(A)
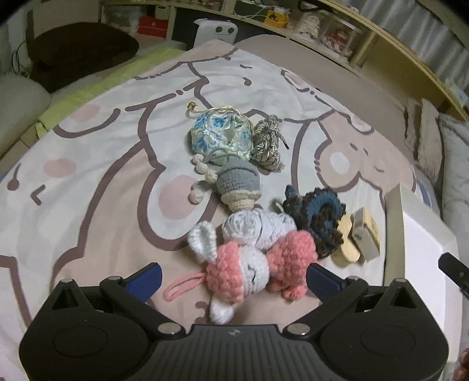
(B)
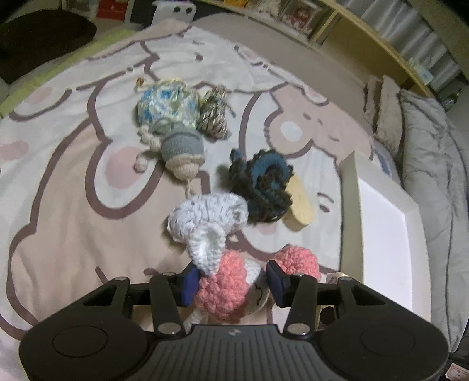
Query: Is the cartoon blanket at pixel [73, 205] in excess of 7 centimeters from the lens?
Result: Yes
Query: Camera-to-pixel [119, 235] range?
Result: ~18.2 centimeters
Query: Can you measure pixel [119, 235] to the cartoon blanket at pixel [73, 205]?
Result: ~5.8 centimeters
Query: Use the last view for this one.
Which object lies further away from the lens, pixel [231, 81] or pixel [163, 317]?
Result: Pixel [231, 81]
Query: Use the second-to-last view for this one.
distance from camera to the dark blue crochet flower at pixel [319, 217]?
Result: ~22.2 centimeters
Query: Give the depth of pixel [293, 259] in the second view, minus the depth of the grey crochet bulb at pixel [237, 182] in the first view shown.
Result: -5.9 centimeters
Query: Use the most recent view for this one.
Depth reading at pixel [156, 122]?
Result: ~23.4 centimeters
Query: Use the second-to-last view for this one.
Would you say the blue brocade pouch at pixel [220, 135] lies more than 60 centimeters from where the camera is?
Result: No
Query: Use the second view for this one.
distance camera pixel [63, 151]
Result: ~17.7 centimeters
